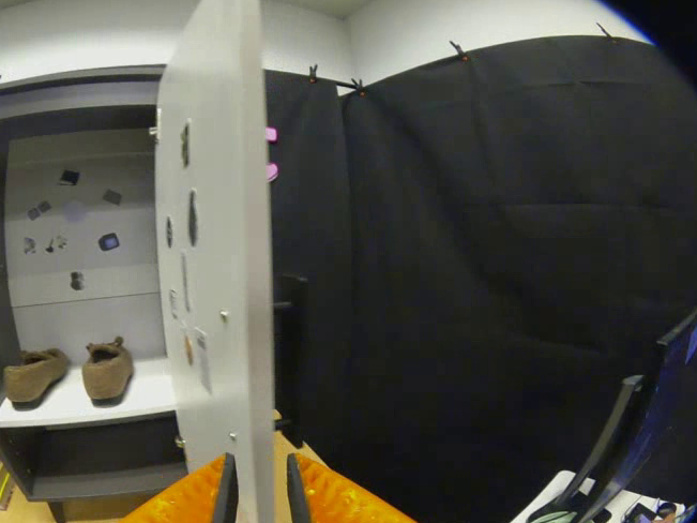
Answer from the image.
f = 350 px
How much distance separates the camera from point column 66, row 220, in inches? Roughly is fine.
~22 in
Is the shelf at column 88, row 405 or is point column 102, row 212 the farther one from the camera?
point column 102, row 212
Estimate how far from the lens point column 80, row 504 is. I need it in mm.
~385 mm
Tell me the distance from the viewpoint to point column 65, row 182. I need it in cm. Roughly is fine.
~56 cm
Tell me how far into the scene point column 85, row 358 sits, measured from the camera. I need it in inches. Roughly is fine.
~22 in
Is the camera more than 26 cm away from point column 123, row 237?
yes
